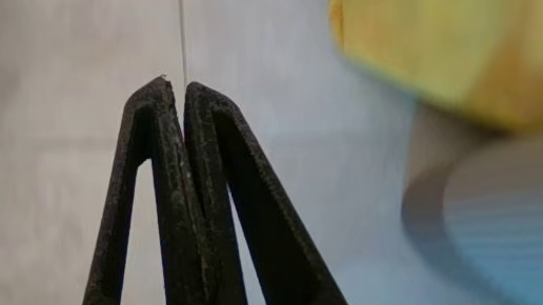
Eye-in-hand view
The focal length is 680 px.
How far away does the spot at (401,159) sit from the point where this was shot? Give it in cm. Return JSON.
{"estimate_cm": 74.1}
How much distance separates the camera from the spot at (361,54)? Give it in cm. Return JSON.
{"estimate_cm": 69.9}
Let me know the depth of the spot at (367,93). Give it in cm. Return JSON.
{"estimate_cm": 74.2}
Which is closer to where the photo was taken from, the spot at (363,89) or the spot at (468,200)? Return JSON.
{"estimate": "spot at (468,200)"}
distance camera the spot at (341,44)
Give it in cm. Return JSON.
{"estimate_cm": 71.4}
